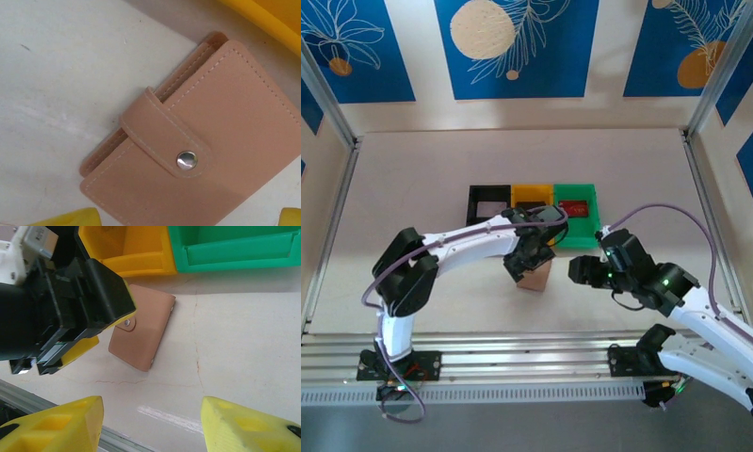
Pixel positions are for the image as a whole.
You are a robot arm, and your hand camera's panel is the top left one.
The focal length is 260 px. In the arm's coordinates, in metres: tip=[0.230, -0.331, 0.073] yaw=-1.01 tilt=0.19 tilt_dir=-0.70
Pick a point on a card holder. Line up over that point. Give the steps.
Card holder: at (200, 159)
Spot straight below the gripper: (172, 167)
Gap right in the picture ~ 0.014 m
Gap up in the picture ~ 0.003 m
Picture right, in the arm's axes = (cos(yaw), sin(yaw)) = (cos(-1.01), sin(-1.01)) = (0.532, -0.847)
Picture up, in the arm's axes = (-sin(yaw), cos(yaw)) = (0.847, 0.532)
Move = gap right * picture right + gap up * picture up = 0.014 * (0.532, -0.847) + 0.003 * (0.847, 0.532) = (0.010, -0.010) m
Goal = tip + move = (0.230, -0.331) + (0.010, -0.010) = (0.240, -0.341) m
Distance to move = sqrt(0.010**2 + (-0.010)**2) = 0.014 m
Lined up before moving (within 0.02 m)? 0.014 < 0.02, so yes
